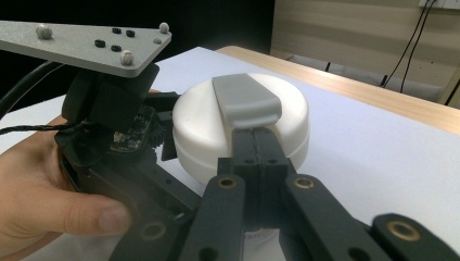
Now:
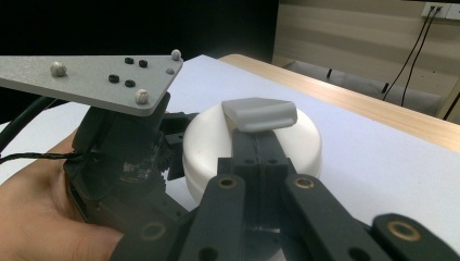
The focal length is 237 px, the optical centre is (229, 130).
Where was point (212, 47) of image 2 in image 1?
[208, 39]
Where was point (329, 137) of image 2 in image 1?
[325, 122]
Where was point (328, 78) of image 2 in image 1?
[326, 70]
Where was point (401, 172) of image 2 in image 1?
[397, 153]
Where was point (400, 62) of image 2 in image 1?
[398, 54]
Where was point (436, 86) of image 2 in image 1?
[434, 77]
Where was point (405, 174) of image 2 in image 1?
[400, 155]
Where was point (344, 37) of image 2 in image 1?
[342, 30]
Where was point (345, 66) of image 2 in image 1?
[343, 59]
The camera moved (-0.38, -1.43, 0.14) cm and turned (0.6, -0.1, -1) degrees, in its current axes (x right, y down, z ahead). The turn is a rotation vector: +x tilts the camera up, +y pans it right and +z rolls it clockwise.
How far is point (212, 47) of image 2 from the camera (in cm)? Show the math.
Match in image 1: (208, 39)
Lens distortion: small
Corrected for the turn = (208, 39) rotated by (-0.6, 0.1, 1) degrees = (210, 42)
Shift in y = 42 − 47 = -5 px, too small to triangulate
Depth by eye ≈ 96.7 cm
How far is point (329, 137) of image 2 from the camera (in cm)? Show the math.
Match in image 1: (325, 122)
Lens distortion: small
Corrected for the turn = (325, 122) rotated by (-0.6, 0.1, 1) degrees = (326, 126)
Shift in y = 126 − 137 = -11 px
Pixels from centre = 126 − 130 = -4 px
Depth = (focal length × move down − pixels from centre × move ahead) / shift = (237 × (-1.43) − (-4) × 0.14) / (-11) = (-338.91 − (-0.56)) / (-11) = -338.35 / (-11) = 30.8 cm
